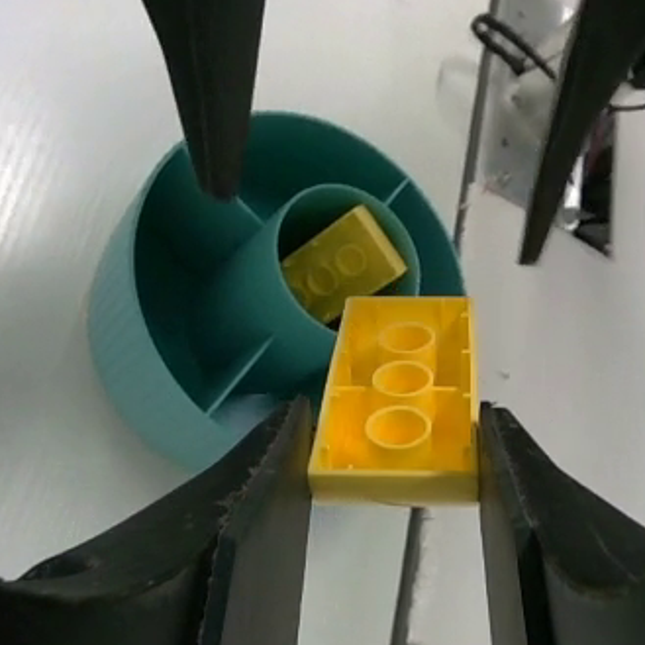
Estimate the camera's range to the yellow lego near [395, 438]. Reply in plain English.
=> The estimated depth of the yellow lego near [395, 438] from the camera is 15.0 centimeters.
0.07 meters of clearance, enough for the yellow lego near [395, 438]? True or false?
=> true
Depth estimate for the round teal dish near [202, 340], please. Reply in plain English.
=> The camera sees the round teal dish near [202, 340] at a depth of 33.2 centimeters.
